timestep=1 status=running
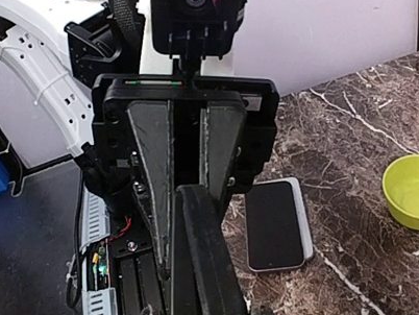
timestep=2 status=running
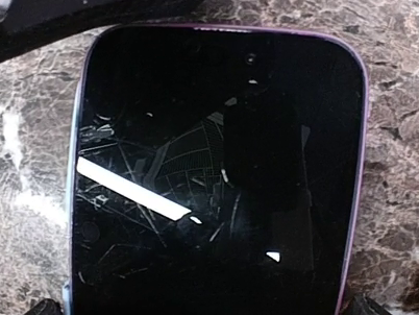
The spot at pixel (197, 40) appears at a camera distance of 0.09 m.
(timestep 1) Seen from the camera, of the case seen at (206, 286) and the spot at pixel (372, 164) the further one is the spot at pixel (372, 164).
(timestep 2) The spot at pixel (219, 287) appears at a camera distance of 0.09 m.
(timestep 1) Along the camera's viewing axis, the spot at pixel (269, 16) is 0.65 m out.
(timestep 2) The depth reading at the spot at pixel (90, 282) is 0.10 m.
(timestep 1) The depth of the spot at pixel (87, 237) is 0.54 m.
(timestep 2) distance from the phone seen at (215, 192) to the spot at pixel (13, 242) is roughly 0.07 m
